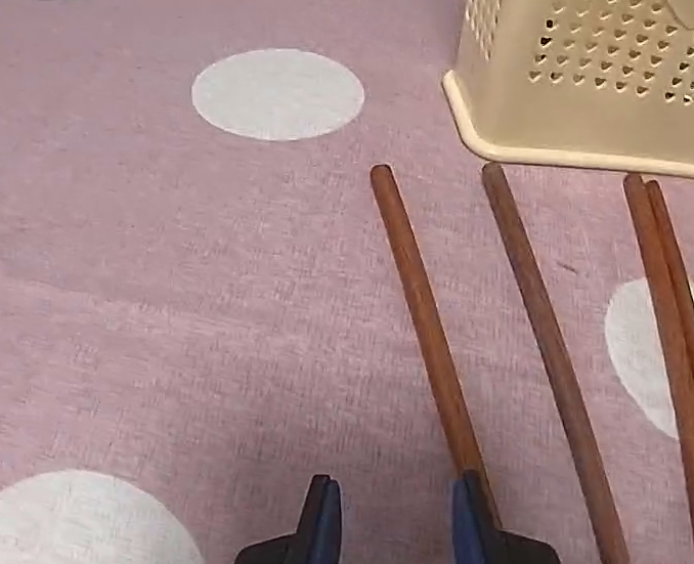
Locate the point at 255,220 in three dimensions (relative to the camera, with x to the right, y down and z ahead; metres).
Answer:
(-0.030, -0.020, 0.202)

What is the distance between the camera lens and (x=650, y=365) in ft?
0.58

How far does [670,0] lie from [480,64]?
0.248 feet

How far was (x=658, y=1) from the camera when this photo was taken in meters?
0.18

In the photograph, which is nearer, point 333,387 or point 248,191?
point 333,387

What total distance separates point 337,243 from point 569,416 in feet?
0.29

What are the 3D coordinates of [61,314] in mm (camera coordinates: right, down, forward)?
(-84, 8, 172)

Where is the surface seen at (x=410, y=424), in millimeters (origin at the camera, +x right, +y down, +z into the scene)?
(16, 37, 158)

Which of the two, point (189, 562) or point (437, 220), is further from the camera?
point (437, 220)

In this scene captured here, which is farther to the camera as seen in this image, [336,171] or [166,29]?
[166,29]

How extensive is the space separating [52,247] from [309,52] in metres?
0.15

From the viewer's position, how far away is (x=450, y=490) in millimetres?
147

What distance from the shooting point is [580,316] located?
0.19 meters

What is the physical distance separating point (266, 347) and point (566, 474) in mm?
87

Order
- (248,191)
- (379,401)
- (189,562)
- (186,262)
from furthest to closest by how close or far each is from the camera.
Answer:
(248,191) → (186,262) → (379,401) → (189,562)

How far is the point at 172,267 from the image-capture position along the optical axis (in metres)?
0.19

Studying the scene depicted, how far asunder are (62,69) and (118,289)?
142mm

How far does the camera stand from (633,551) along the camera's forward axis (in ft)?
0.45

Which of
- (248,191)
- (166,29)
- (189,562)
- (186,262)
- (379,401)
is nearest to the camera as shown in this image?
(189,562)

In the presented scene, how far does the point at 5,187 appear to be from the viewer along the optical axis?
0.676ft

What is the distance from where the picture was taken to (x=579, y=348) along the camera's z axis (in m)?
0.18

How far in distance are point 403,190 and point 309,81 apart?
0.251ft

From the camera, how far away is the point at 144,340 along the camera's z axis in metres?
0.17
